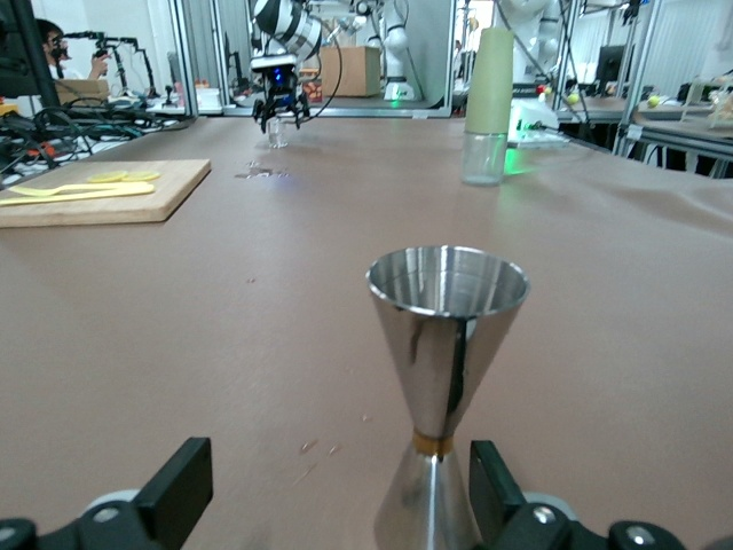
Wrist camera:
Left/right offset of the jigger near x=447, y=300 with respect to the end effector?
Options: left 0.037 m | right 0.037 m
right 0.037 m
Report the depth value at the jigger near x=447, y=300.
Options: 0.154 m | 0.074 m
0.154 m
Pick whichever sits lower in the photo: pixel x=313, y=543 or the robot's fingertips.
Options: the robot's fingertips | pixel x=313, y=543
pixel x=313, y=543
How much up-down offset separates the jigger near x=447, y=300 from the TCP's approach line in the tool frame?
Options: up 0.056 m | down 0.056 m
up 0.056 m
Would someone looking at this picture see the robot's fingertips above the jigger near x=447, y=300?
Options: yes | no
no
